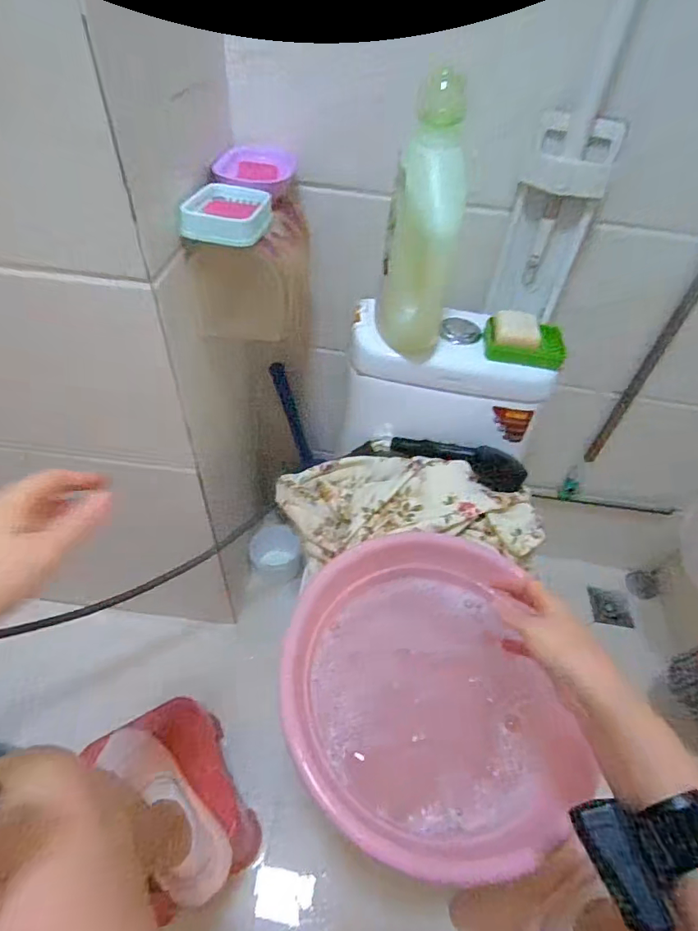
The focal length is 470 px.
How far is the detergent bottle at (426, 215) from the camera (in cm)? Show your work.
Opposite edges: (454, 70), (398, 352)
True size ≈ 36.7 cm
Size in the image = √((454 - 398)² + (352 - 70)²) = 288 px
Distance = focal length · true size / size in the image = 470 · 36.7 / 288 = 59.9 cm
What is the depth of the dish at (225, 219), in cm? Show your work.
Opposite edges: (179, 215), (272, 215)
True size ≈ 11.2 cm
Size in the image = 272 - 179 = 93 px
Distance = focal length · true size / size in the image = 470 · 11.2 / 93 = 56.6 cm
